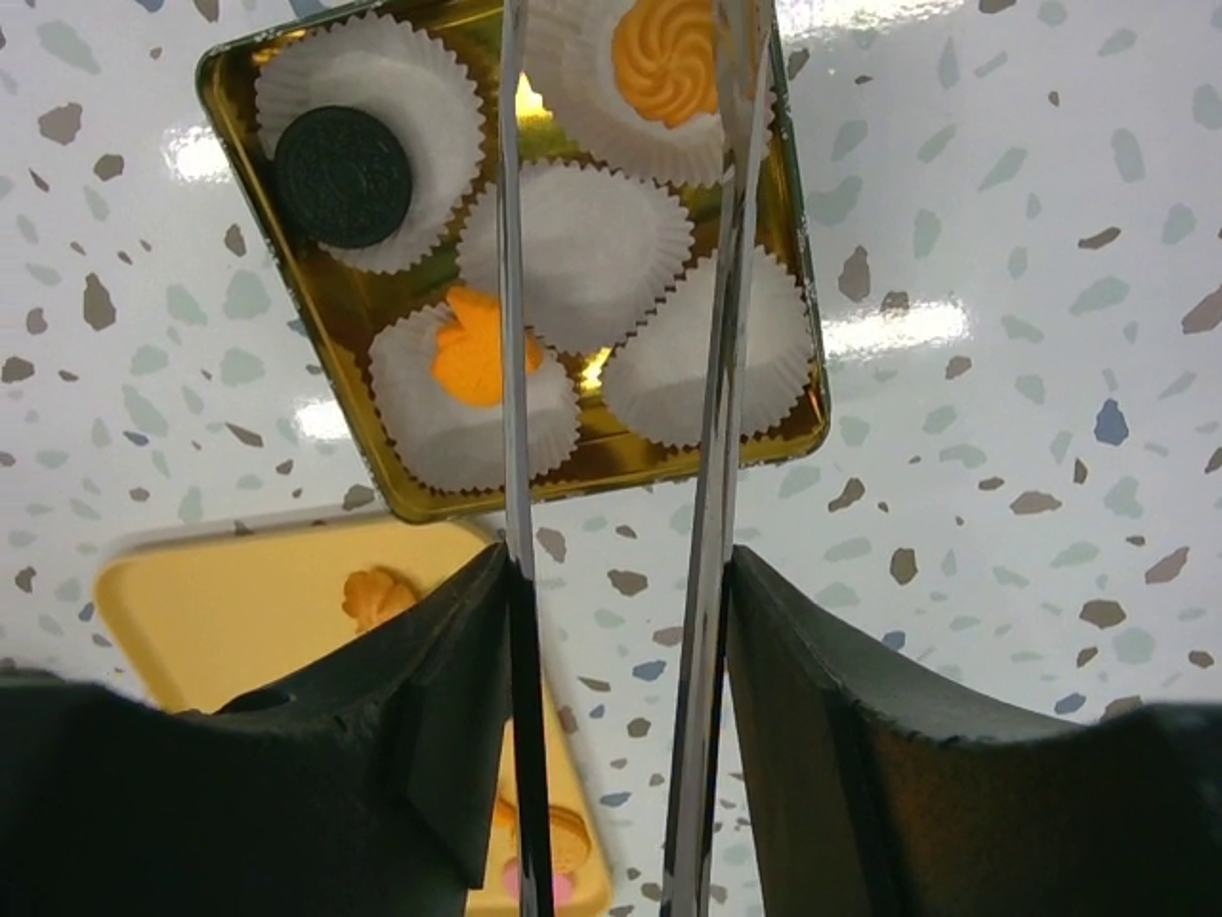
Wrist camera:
1. How wide is the black round at (346, 176) from the gripper's point of view?
I'd say 4.4 cm.
2. what is distance between the orange swirl at (669, 48) and the black round at (346, 176)
Roughly 11.3 cm in a straight line.
3. Please report the distance between the lens and the green-walled tin at (613, 465).
Maybe 28.8 cm.
